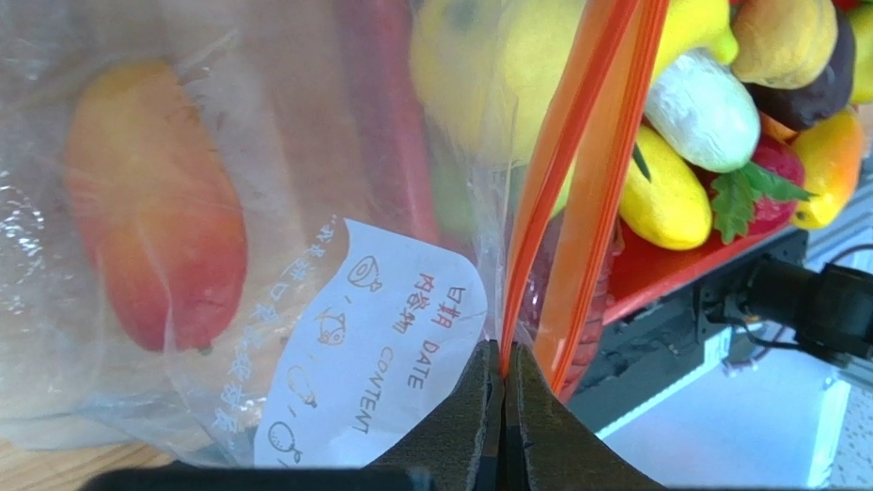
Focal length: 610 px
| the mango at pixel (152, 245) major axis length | 12.6 centimetres. |
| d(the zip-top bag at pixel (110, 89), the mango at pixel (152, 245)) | 6.9 centimetres. |
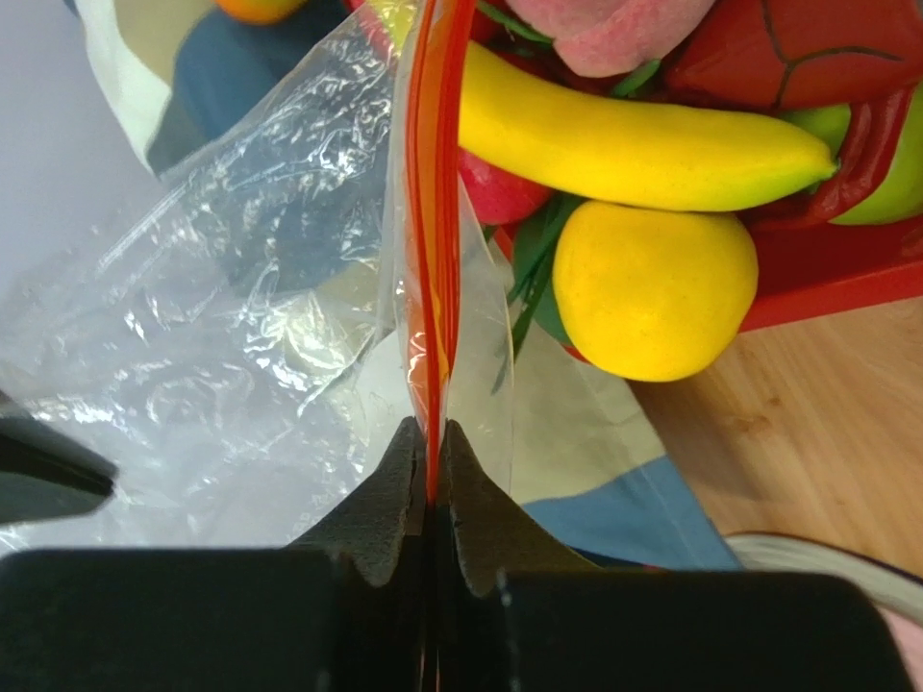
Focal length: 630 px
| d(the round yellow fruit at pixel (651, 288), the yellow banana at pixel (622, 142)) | 5.2 centimetres. |
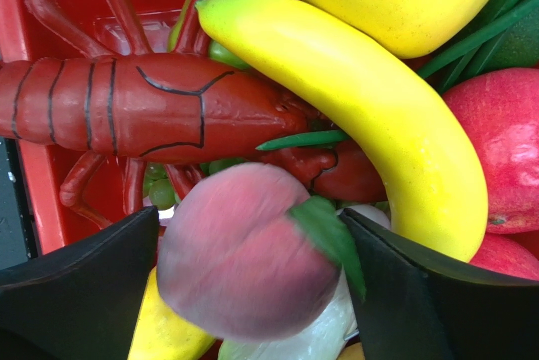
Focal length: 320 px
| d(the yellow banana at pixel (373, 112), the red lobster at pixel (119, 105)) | 10.0 centimetres. |
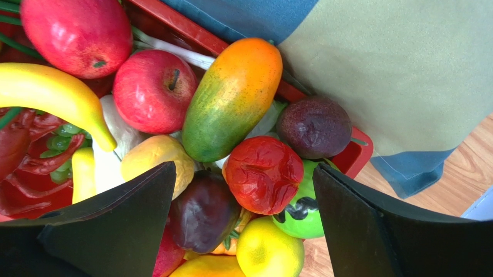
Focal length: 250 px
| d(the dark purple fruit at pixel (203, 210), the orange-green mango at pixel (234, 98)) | 12.0 centimetres. |
